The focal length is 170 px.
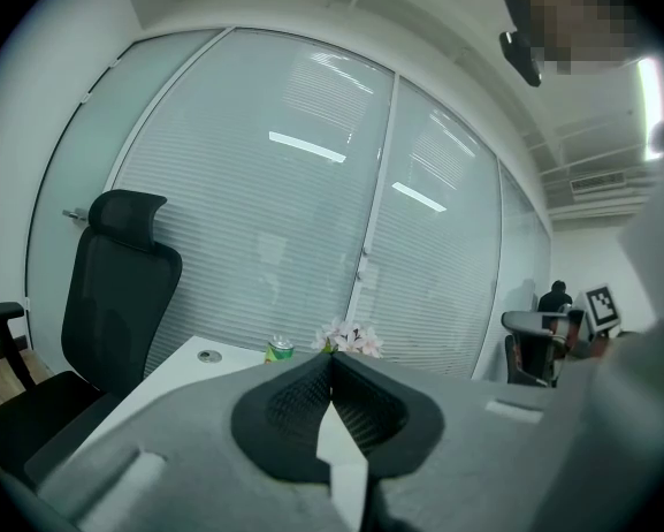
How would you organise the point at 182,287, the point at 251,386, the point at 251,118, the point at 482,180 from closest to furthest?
the point at 251,386, the point at 182,287, the point at 251,118, the point at 482,180

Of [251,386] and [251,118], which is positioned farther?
[251,118]

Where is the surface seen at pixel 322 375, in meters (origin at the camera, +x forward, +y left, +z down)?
(0.091, 0.005, 0.064)

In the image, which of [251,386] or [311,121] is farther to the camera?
[311,121]

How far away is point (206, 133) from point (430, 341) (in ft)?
4.546

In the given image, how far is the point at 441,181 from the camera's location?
0.799 m

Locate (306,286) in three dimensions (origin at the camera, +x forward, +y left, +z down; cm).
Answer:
(61.1, 9.0, 7.2)

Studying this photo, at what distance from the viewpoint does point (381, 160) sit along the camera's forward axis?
26.92 inches

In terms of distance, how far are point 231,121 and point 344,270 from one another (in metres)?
0.749

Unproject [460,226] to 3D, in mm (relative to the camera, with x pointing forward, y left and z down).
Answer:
(842, -731, -230)

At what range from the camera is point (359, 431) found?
72 mm

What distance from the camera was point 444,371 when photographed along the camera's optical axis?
2.748 ft

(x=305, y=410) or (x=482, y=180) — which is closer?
(x=305, y=410)

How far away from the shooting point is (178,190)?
1.566 ft

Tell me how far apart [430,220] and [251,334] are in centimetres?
92.6

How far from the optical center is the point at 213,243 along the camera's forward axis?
0.522 meters

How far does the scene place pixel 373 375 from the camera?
74mm

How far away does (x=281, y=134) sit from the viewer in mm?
573

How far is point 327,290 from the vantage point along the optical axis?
632 millimetres

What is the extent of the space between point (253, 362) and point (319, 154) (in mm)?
754

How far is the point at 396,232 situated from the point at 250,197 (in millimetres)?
590

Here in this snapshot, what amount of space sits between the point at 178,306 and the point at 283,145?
0.704 m

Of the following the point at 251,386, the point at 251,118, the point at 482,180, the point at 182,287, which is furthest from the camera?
the point at 482,180
